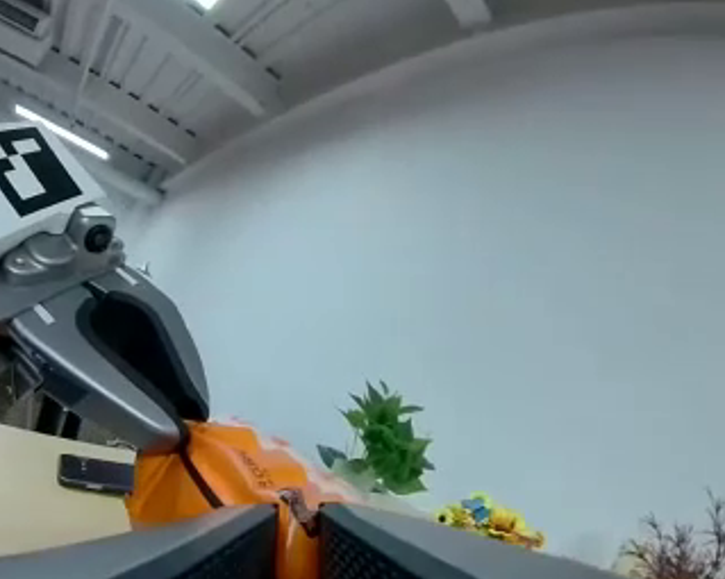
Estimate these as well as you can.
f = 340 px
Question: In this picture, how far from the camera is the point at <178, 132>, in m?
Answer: 3.392

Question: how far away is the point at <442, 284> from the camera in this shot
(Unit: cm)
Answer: 116.1

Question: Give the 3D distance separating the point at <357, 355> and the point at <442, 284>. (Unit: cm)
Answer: 39.3

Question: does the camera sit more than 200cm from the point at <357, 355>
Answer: No

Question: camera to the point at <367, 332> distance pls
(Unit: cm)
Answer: 126.6

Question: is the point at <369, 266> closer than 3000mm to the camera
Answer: Yes

